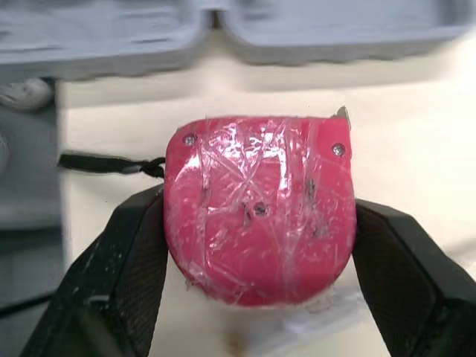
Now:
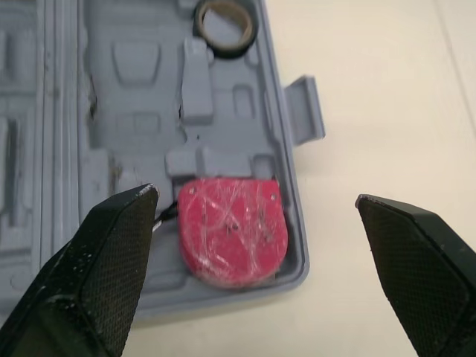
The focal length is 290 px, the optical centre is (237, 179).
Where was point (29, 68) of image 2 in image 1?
out of view
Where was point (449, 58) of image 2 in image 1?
out of view
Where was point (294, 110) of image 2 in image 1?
out of view
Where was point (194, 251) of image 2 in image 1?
moved
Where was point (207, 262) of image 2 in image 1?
moved
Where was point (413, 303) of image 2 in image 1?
on the gripper
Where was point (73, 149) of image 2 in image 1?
out of view
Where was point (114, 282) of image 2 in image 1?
on the gripper
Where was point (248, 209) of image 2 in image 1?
moved
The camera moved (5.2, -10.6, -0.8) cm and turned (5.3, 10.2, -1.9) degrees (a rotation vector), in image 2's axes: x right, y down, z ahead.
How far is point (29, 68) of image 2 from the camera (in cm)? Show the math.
Same point in image 1: out of view, so can't triangulate
Estimated depth ≈ 15.4 cm
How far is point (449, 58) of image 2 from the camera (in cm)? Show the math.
Same point in image 1: out of view, so can't triangulate
Estimated depth ≈ 26.1 cm
